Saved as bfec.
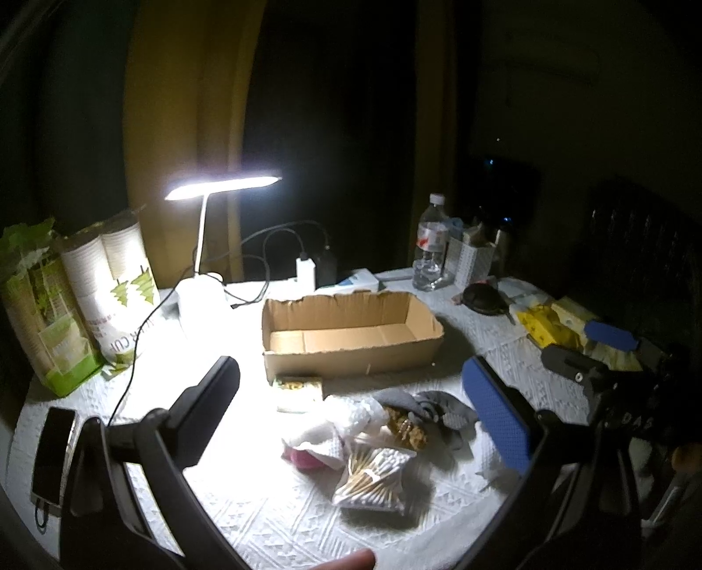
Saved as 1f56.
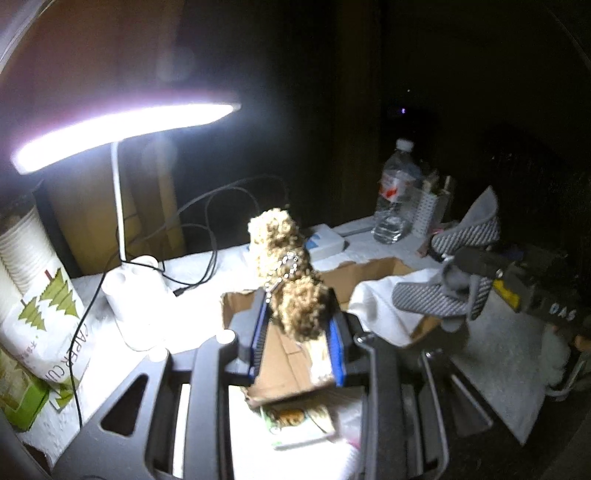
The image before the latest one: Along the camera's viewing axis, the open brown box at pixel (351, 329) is 0.473 meters out.
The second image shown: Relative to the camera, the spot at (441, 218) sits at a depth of 0.497 meters.
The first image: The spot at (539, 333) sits 0.435 meters from the camera.
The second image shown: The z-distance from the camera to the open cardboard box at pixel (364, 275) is 0.312 meters.
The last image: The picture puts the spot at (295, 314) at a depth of 0.091 meters.
